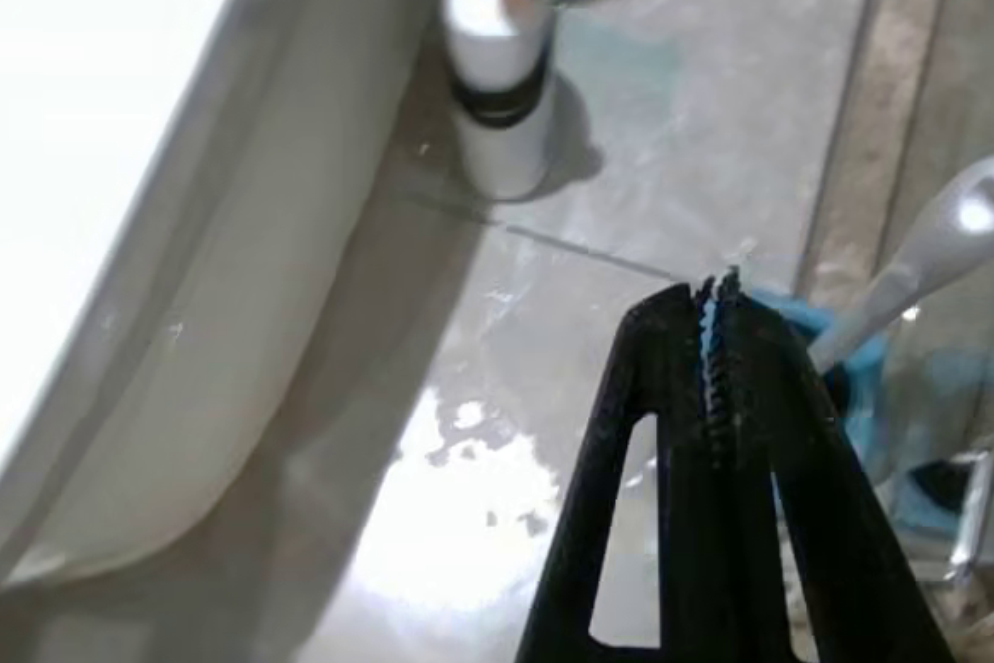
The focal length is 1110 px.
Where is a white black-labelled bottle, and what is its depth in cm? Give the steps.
Pixel: (500, 12)
Edge pixels: (447, 48), (551, 48)
Size in pixels = 551 − 447 = 104 px
Actual size ≈ 5.5 cm
Distance = focal length × actual size ÷ size in pixels = 1110 × 5.5 ÷ 104 = 58.7 cm
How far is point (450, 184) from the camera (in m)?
0.77
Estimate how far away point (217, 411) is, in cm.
65.9
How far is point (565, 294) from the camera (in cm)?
76.5
